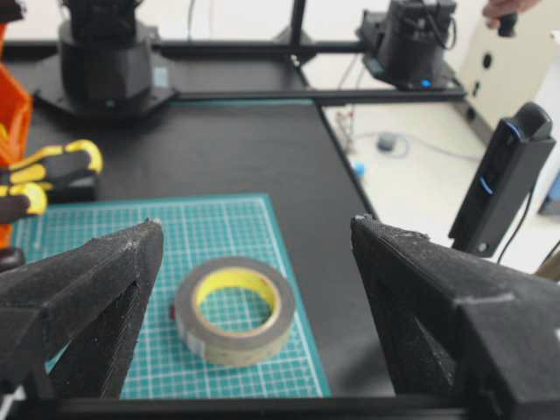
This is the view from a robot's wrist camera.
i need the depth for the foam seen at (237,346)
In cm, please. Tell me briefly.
Along the camera's viewing axis, the foam seen at (237,346) is 50.4 centimeters out.

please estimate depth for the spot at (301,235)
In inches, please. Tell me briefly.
The spot at (301,235) appears at a camera distance of 25.9 inches.

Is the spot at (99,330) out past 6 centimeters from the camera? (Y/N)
Y

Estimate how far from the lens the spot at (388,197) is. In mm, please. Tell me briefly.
From where the picture was taken, the spot at (388,197) is about 1987 millimeters away.

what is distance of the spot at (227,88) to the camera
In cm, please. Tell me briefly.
In camera coordinates, the spot at (227,88) has a depth of 88.6 centimeters.

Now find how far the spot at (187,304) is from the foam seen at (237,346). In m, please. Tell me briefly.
Going straight from the foam seen at (237,346) to the spot at (187,304) covers 0.066 meters.

